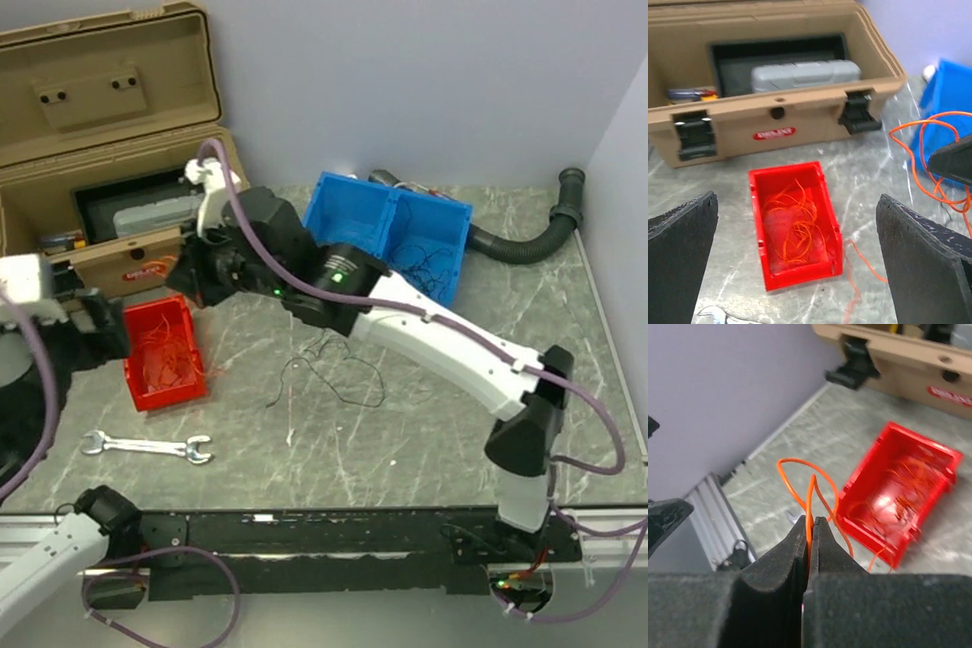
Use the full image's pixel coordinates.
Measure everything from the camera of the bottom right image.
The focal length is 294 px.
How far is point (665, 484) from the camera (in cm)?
60.7
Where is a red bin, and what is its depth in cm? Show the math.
Pixel: (936, 450)
Edge pixels: (860, 543), (929, 439)
Span in the image = √((929 − 860)² + (543 − 439)²) = 125 px
Actual span ≈ 18.2 cm
Depth = focal length × actual span / span in the image = 294 × 18.2 / 125 = 42.8 cm
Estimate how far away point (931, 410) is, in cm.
50.5
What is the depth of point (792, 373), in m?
0.59
